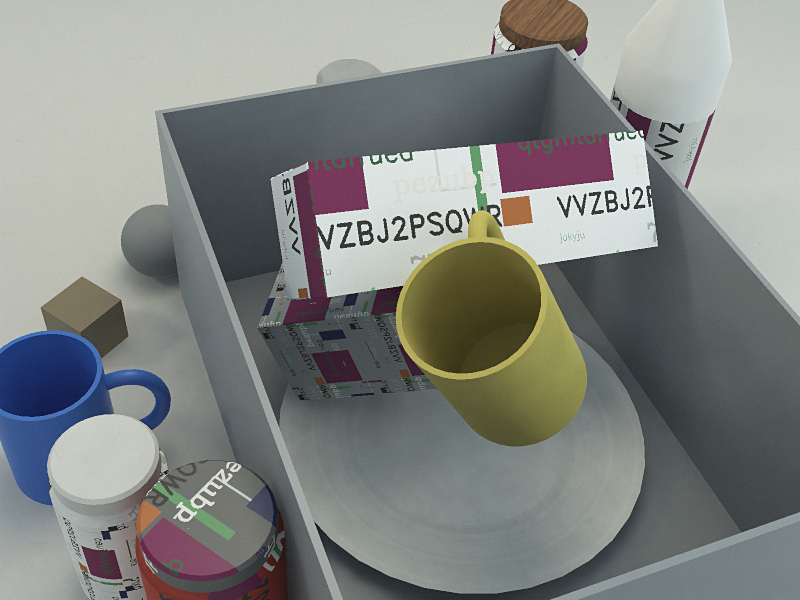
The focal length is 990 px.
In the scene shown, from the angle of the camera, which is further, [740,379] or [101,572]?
[740,379]

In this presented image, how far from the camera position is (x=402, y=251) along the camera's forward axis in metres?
0.553

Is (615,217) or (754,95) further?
(754,95)

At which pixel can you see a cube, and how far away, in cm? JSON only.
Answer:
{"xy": [87, 315], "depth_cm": 69.9}

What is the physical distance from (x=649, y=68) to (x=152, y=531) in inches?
17.84

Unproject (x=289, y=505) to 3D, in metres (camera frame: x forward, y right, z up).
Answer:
(0.481, -0.053, -0.099)

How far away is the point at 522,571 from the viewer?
60.7 centimetres

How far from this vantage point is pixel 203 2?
3.513 ft

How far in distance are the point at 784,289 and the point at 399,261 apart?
0.413m

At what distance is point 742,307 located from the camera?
1.958 ft

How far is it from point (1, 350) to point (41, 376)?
4.2 cm

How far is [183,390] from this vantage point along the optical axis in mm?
708

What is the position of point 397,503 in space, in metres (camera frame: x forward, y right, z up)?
(0.646, -0.002, -0.132)

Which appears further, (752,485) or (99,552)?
(752,485)

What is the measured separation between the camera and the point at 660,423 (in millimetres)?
710

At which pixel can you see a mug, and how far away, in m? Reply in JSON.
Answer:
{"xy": [483, 327], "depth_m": 0.579}

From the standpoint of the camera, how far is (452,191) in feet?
1.860

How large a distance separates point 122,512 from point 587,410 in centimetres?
33.3

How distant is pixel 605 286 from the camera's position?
2.454 feet
